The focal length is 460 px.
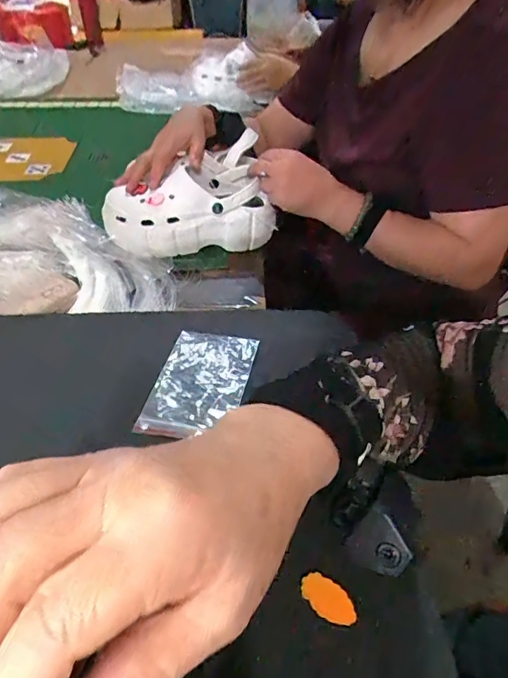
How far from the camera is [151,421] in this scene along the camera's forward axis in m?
0.339

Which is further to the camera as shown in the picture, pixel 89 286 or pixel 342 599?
pixel 89 286

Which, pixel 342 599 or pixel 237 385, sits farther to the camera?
pixel 237 385

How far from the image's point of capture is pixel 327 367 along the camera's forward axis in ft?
0.889

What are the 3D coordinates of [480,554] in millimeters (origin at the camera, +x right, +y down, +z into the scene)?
(128, 122, 260)

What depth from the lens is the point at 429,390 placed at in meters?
0.296

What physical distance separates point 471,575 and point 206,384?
0.706ft

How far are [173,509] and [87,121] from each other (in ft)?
4.609

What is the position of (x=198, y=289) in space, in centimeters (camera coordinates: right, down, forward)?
(-7.9, -7.1, 65.3)

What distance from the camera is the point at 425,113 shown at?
55.6 cm

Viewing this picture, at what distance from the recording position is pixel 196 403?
353mm

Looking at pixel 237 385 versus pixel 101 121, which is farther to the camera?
pixel 101 121

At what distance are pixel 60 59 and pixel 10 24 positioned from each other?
2.031 ft

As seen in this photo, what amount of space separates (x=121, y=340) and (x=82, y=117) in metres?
1.108

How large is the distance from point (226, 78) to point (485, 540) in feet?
4.770

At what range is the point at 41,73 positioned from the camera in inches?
59.73

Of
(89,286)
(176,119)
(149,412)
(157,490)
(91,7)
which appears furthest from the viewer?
(91,7)

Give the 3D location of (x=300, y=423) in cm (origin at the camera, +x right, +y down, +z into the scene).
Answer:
(2.1, 3.9, 21.4)

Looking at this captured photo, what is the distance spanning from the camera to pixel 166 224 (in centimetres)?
68.0

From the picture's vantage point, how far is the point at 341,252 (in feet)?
2.355

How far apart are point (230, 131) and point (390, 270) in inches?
15.30

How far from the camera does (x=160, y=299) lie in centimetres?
62.5

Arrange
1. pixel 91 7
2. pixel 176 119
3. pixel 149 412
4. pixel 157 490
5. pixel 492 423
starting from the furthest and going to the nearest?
pixel 91 7 > pixel 176 119 > pixel 149 412 > pixel 492 423 > pixel 157 490
